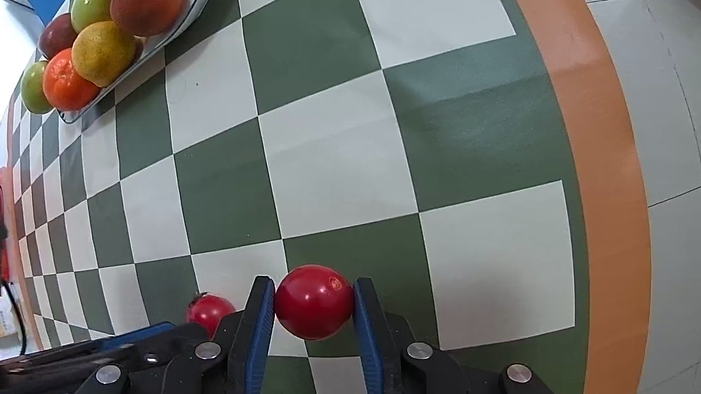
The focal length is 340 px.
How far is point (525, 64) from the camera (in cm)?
13.7
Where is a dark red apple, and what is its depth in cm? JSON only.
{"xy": [59, 34], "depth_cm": 24.1}
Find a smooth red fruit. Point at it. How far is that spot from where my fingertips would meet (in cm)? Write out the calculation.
Where the fingertips would meet: pixel (314, 292), depth ≈ 12.9 cm
Smooth red fruit: pixel (313, 298), depth ≈ 11.5 cm
Forward = object depth − fingertip depth = 11.5 − 12.9 = -1.4 cm
Right of the fingertips ≈ -0.1 cm
Down from the fingertips ≈ -0.2 cm
Total distance = √(forward² + right² + down²) = √((-1.4)² + (-0.1)² + (-0.2)²) = 1.4 cm
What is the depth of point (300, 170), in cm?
19.7
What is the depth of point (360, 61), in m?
0.177
